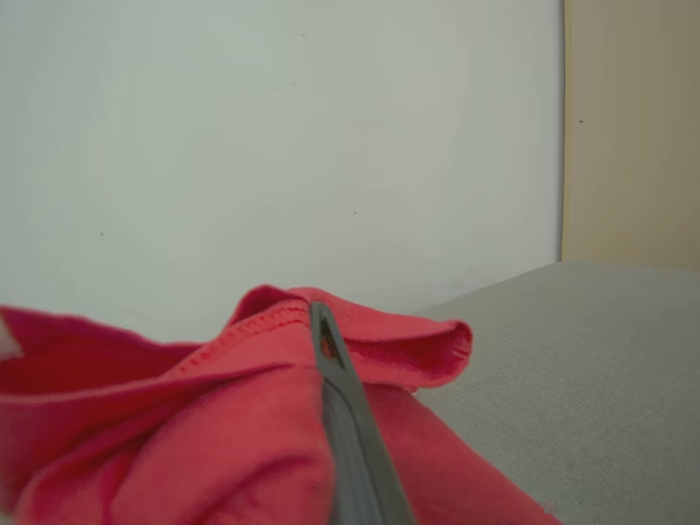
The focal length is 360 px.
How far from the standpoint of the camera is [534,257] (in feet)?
4.016

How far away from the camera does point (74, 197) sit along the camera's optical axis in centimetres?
56.1

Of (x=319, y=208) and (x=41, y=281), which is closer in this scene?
(x=41, y=281)

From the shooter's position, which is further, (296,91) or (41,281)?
(296,91)

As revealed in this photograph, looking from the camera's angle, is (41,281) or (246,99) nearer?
(41,281)

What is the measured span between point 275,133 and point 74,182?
0.388 m

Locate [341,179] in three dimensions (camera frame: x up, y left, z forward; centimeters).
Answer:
(19.0, 2.1, 82.7)

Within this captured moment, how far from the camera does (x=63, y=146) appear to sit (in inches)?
21.41

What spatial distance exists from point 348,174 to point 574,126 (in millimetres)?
755

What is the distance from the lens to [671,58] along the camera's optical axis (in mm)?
877

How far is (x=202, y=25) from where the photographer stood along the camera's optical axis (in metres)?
0.632

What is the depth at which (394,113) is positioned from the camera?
0.875 metres

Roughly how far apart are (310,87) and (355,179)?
223 mm

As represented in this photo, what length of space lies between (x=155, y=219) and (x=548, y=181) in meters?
1.165

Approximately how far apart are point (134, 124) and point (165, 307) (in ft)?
1.133

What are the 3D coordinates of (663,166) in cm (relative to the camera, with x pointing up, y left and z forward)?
(24.1, -78.6, 95.5)

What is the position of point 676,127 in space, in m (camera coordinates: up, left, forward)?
(0.323, -0.781, 0.907)

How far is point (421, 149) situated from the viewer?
36.60 inches

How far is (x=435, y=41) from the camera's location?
91.0 centimetres

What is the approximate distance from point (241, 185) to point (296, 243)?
174 millimetres

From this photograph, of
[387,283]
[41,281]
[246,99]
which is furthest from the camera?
[387,283]

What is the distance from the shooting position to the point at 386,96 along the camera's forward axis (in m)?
0.858

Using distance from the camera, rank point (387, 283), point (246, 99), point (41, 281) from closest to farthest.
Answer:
point (41, 281)
point (246, 99)
point (387, 283)
